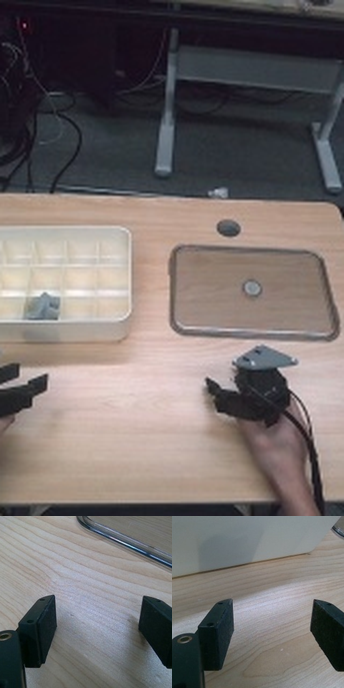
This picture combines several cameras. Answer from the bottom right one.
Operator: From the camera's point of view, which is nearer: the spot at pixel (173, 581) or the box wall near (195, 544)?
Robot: The box wall near (195, 544).
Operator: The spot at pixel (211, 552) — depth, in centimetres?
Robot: 13.3 centimetres.
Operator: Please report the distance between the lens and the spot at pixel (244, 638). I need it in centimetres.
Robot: 13.7 centimetres.
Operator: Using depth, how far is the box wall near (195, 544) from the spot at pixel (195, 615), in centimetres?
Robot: 5.8 centimetres.
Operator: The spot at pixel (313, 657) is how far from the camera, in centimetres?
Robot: 14.5 centimetres.
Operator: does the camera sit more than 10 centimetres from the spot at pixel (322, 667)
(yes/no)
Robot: Yes.
